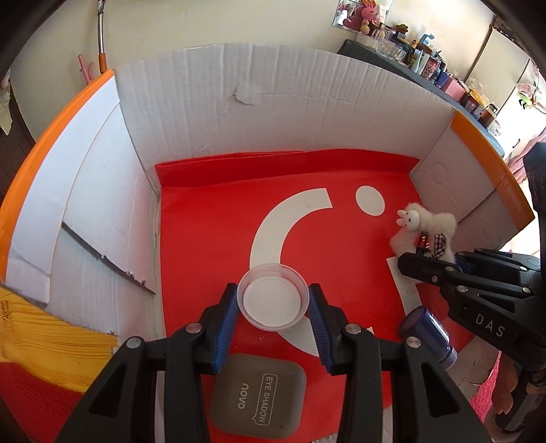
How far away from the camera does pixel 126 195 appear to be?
0.10 m

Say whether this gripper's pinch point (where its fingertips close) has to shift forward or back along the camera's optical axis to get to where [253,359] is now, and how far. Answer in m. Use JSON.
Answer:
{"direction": "back", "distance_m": 0.035}

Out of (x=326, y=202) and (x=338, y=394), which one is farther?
(x=326, y=202)

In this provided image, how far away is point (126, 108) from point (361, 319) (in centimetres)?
20.2

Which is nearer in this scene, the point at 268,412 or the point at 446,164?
the point at 268,412

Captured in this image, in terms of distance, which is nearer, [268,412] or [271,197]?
[268,412]

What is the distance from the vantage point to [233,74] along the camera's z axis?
0.300 feet

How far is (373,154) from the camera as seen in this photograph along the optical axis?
0.556 ft

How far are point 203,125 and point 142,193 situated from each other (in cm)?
6.1

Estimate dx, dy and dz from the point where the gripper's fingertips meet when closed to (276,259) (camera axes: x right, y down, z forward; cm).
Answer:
(0.2, -1.9, 1.0)

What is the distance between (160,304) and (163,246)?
0.131ft

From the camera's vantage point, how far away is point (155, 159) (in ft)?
0.40

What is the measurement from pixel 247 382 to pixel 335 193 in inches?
6.17

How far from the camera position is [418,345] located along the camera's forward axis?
2.37 inches

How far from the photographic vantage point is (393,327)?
0.13 metres

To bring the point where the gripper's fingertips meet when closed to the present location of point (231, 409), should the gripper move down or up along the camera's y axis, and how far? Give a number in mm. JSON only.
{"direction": "down", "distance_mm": 51}

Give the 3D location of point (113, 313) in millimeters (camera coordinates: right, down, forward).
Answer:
(-71, 34, 68)

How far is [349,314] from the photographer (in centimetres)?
12.9

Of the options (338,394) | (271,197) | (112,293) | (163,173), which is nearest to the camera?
(112,293)

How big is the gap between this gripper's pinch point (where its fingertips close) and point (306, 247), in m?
0.04

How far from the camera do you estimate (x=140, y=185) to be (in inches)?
4.64

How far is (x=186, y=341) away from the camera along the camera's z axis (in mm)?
67

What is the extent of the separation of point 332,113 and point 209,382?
197 millimetres

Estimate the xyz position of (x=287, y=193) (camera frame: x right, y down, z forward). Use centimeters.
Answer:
(1.1, -3.5, 16.5)

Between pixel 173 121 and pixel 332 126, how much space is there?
0.11m

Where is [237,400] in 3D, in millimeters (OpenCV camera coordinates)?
(-18, 81, 79)

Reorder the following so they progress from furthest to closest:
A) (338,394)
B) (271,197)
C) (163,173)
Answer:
(271,197), (163,173), (338,394)
